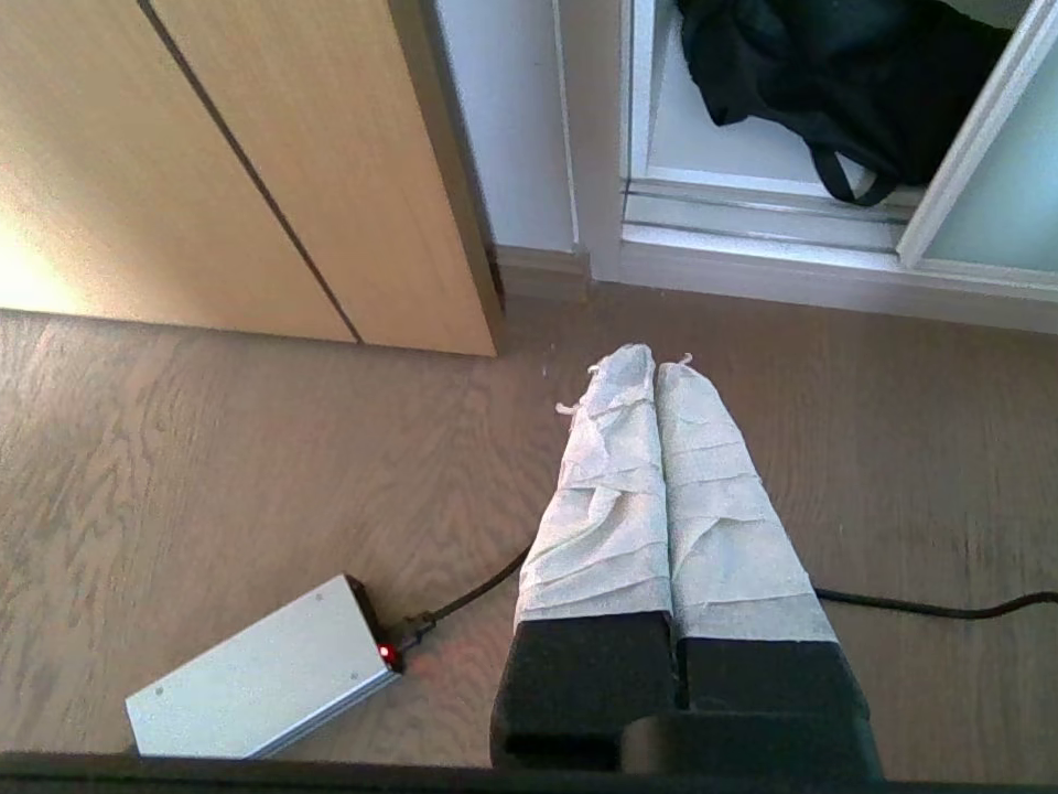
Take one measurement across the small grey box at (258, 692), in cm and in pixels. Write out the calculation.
Actual size ≈ 10.8 cm
Edge pixels: (228, 640), (288, 744)
Size in the image = √((288 - 228)² + (744 - 640)²) = 120 px
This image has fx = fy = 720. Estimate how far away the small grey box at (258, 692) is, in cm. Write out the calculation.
Depth = focal length · actual size / size in the image = 720 · 10.8 / 120 = 64.8 cm
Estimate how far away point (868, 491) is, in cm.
73.6
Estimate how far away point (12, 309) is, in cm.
87.0
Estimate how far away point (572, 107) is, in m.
0.618
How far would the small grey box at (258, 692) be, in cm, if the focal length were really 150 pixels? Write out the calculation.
Depth = focal length · actual size / size in the image = 150 · 10.8 / 120 = 13.5 cm
